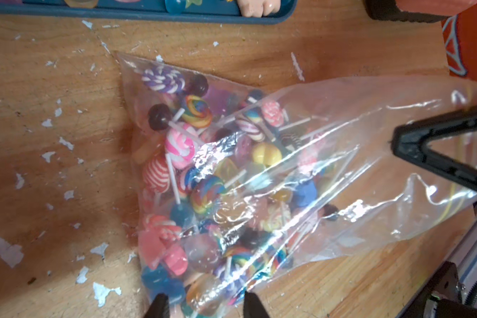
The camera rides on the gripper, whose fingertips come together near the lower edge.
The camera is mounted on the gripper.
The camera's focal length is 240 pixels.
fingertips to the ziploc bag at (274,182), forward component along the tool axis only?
It's 5.8 cm.
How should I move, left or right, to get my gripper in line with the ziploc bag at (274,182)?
My answer: right.
